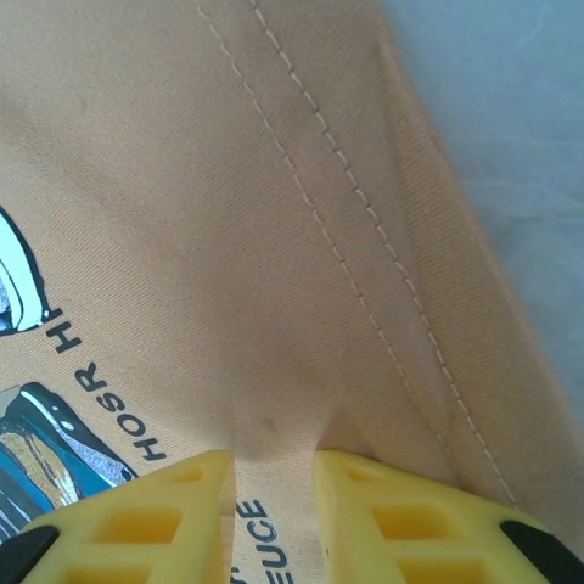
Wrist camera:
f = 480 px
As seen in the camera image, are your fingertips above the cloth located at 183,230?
no
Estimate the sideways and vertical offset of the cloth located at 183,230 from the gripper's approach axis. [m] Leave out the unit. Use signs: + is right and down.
(-0.016, -0.047)
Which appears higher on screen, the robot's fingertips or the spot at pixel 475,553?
the robot's fingertips
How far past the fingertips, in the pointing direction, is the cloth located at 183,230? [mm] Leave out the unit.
8
